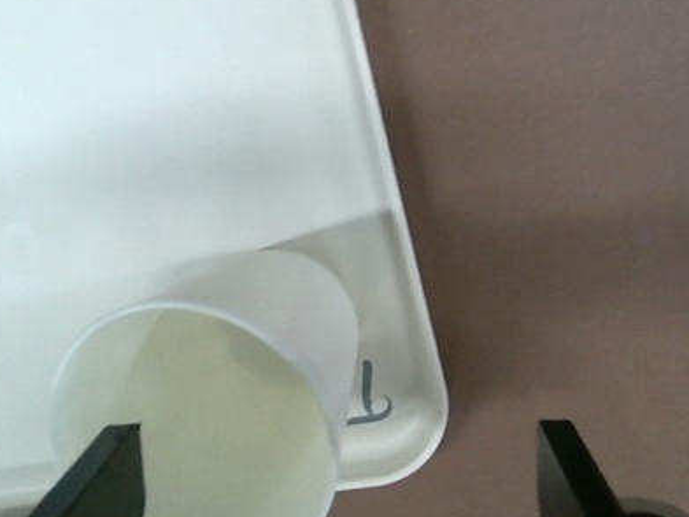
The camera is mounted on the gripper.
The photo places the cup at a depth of 247 millimetres.
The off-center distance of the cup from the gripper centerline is 45 millimetres to the left.
